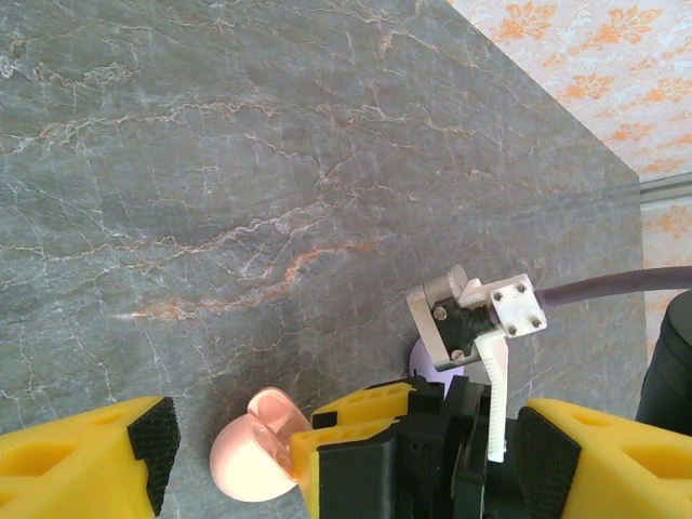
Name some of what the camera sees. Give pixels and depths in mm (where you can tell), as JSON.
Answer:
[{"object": "pink case", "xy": [243, 466], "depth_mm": 202}, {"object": "lilac case", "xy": [431, 374]}]

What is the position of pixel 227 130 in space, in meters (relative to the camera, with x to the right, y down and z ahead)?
(-0.064, -0.073, 0.239)

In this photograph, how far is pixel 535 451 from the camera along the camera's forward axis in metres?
0.083

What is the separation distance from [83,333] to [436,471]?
0.537 feet

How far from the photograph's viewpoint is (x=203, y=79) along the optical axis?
23.3 centimetres

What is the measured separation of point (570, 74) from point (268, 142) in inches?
15.76

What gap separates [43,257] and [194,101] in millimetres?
109

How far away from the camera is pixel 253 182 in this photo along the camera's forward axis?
9.70 inches

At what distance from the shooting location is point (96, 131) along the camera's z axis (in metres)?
0.197

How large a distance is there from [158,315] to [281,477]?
0.100m

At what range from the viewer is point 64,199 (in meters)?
0.186

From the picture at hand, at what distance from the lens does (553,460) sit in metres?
0.077

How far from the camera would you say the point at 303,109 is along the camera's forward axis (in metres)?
0.274

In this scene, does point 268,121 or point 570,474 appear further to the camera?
point 268,121

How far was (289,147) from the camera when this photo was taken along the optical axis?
0.264 m

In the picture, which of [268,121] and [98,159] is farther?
[268,121]

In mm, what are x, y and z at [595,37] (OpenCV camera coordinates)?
(254, -223, 420)

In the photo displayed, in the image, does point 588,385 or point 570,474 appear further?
point 588,385
